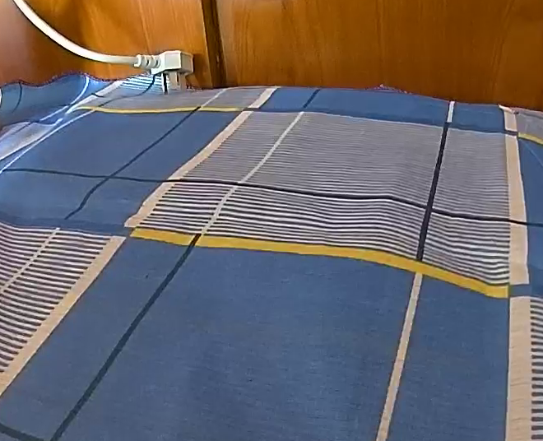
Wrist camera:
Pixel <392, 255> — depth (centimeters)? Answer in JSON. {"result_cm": 19.6}
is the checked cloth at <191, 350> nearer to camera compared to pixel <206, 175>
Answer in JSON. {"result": true}
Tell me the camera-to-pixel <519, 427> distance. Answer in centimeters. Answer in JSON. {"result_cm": 12.4}
